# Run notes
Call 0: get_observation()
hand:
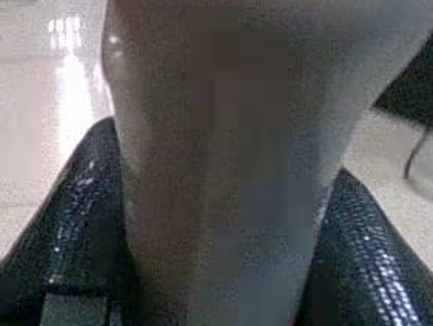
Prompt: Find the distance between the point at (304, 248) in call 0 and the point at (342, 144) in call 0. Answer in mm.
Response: In the real scene, the point at (304, 248) in call 0 and the point at (342, 144) in call 0 are separated by 12 millimeters, point to point.

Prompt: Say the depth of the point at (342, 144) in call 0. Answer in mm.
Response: The point at (342, 144) in call 0 sits 56 millimeters from the camera.

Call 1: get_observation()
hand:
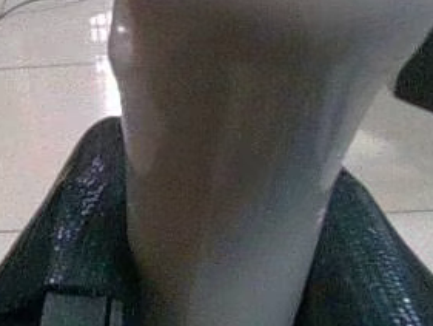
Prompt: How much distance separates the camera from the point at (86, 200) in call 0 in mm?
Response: The distance from the camera to the point at (86, 200) in call 0 is 68 millimeters.

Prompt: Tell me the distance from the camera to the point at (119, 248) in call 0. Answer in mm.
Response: In camera coordinates, the point at (119, 248) in call 0 has a depth of 64 millimeters.

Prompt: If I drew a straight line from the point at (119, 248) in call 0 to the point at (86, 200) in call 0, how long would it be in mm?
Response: distance from the point at (119, 248) in call 0 to the point at (86, 200) in call 0 is roughly 7 millimeters

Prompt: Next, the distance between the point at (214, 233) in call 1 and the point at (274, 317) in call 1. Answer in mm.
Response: The point at (274, 317) in call 1 lies at a distance from the point at (214, 233) in call 1 of about 15 millimeters.

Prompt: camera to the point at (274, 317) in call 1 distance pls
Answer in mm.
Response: The point at (274, 317) in call 1 lies at roughly 68 millimeters from the camera.

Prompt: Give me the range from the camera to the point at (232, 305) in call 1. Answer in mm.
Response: Judging by eye, the point at (232, 305) in call 1 is 64 millimeters from the camera.

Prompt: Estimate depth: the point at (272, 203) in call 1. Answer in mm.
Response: The point at (272, 203) in call 1 appears at a camera distance of 56 millimeters.

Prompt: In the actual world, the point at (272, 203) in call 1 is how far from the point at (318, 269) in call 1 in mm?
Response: The real-world distance between the point at (272, 203) in call 1 and the point at (318, 269) in call 1 is approximately 16 millimeters.

